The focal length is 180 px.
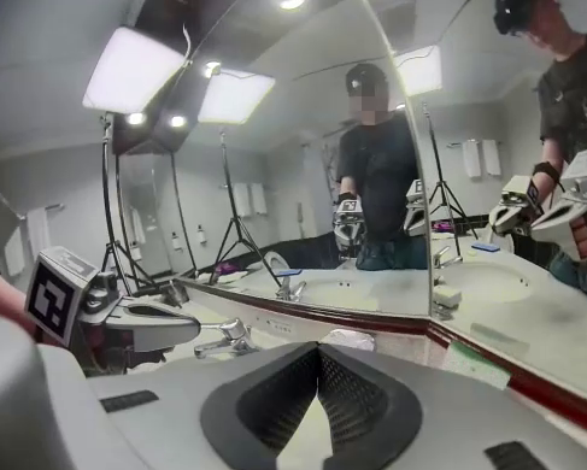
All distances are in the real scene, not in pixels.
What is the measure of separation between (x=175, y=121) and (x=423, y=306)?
170.4 centimetres

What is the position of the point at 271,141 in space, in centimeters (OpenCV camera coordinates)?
(-29.8, -119.6, 222.2)

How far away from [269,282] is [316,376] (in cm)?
105.6

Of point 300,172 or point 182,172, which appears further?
point 300,172

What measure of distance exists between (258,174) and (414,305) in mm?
2160

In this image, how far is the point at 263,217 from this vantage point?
2.234 m

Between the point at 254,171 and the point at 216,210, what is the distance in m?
0.721

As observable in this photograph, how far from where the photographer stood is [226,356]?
18.08 inches

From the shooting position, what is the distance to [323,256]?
2184mm

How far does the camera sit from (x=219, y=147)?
1.832 m

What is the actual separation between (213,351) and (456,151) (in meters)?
2.306

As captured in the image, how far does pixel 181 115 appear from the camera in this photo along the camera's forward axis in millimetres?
1026

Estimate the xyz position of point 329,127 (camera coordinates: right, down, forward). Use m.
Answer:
(0.432, -1.412, 2.152)

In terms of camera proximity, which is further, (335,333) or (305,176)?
(305,176)

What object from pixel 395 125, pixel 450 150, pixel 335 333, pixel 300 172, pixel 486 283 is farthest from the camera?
pixel 300 172

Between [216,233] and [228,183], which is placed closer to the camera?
[228,183]

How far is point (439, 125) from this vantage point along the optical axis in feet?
4.375

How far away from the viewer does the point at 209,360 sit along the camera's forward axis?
453mm

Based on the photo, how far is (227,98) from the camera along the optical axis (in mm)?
809

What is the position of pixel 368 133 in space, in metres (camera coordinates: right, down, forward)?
(0.334, -0.485, 0.745)

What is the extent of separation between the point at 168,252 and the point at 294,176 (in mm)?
1553

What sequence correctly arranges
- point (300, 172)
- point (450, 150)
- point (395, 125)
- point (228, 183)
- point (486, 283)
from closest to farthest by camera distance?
point (486, 283) < point (395, 125) < point (228, 183) < point (450, 150) < point (300, 172)

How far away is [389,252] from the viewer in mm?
795
